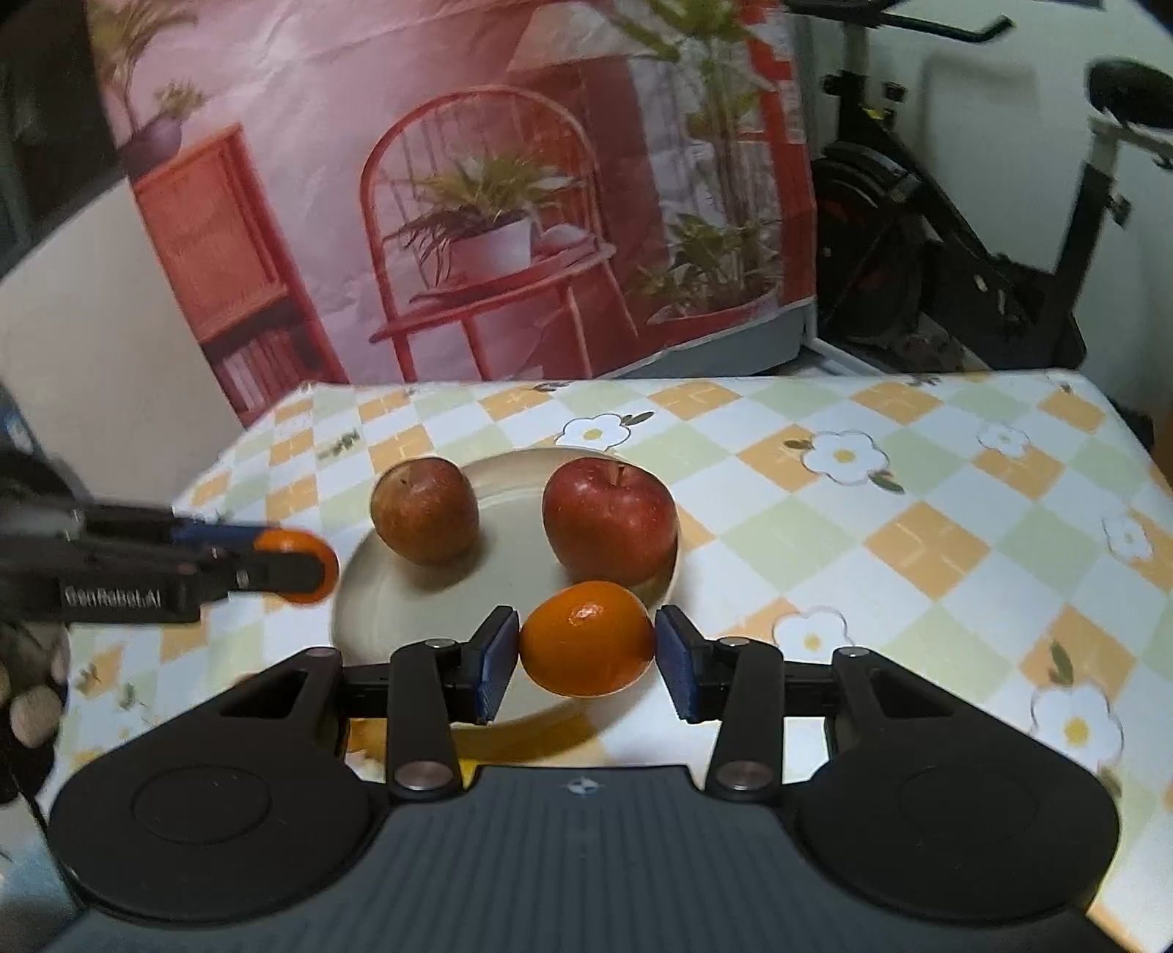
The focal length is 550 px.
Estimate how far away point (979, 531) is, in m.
0.243
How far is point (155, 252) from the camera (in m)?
0.605
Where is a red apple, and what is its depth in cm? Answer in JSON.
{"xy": [608, 517], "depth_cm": 24.8}
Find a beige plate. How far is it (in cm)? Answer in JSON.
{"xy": [388, 603], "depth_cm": 30.3}
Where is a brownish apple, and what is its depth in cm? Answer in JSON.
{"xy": [425, 514], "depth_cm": 29.0}
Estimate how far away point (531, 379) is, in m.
1.005
